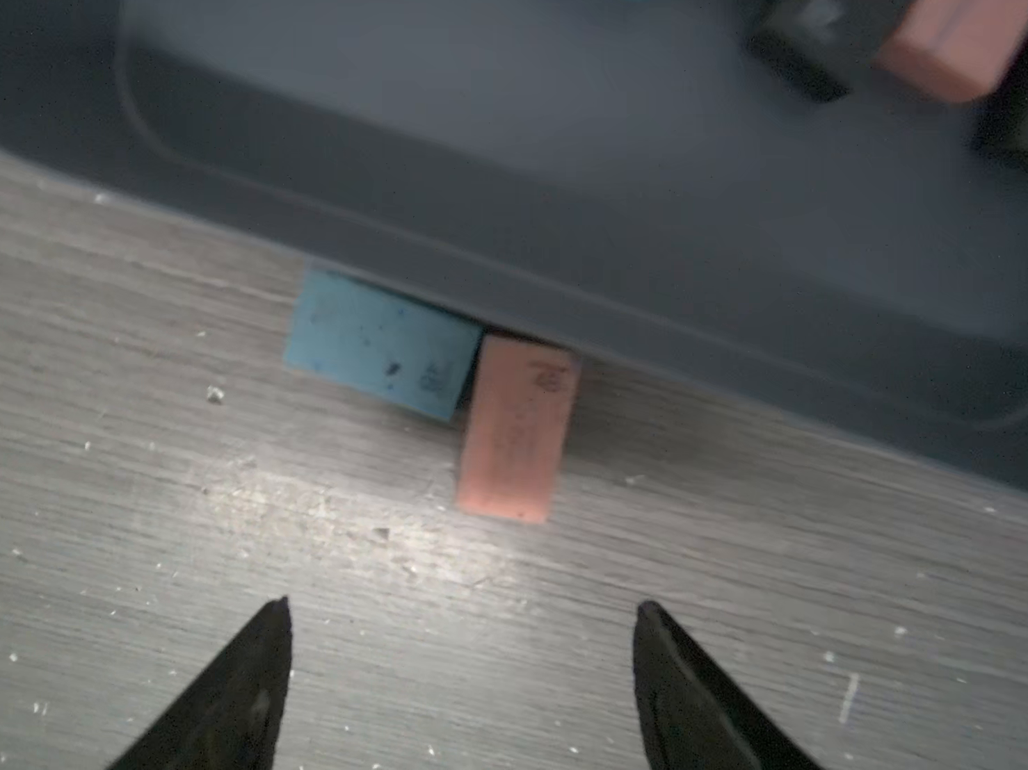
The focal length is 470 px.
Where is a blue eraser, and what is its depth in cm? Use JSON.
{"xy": [375, 340], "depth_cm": 11.3}
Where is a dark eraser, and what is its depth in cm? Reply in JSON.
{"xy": [838, 3], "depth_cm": 9.8}
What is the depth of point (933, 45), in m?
0.099
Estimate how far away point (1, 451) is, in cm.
12.9
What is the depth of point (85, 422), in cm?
12.7
